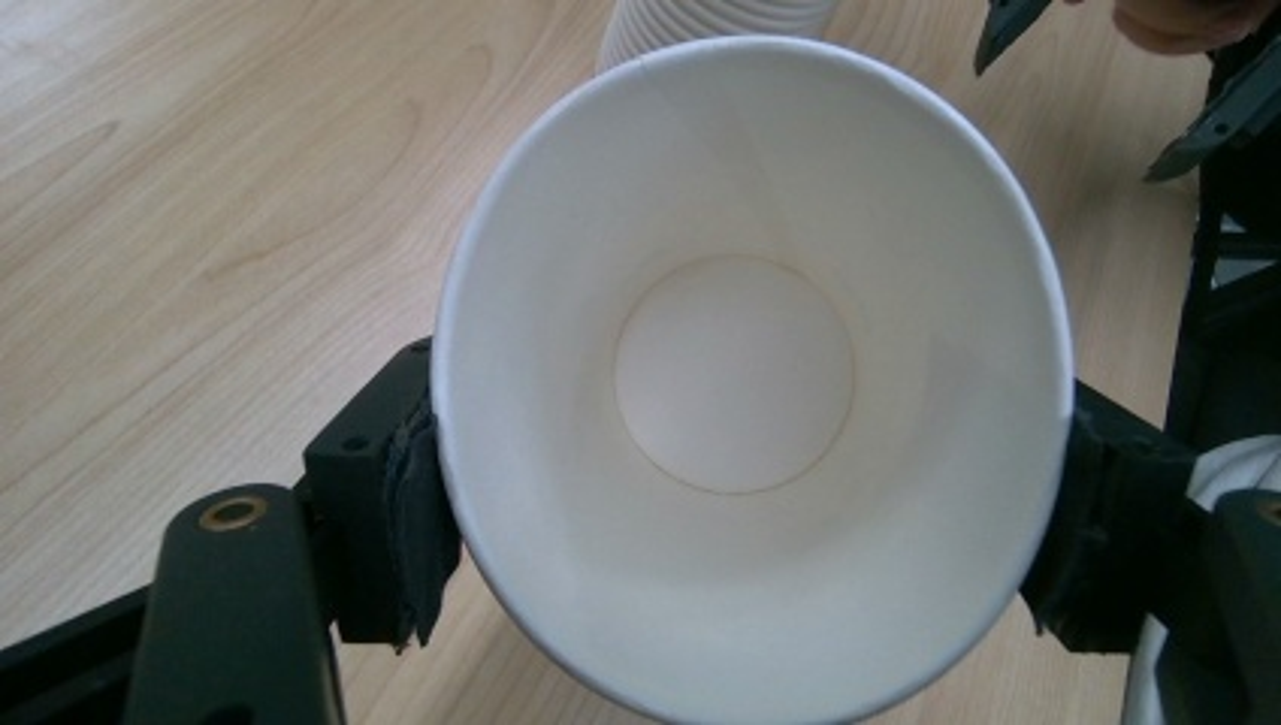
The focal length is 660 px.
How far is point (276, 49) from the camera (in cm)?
23.7
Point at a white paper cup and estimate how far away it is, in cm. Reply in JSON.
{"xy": [753, 367], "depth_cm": 12.7}
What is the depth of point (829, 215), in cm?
9.9
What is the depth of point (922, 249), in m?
0.09
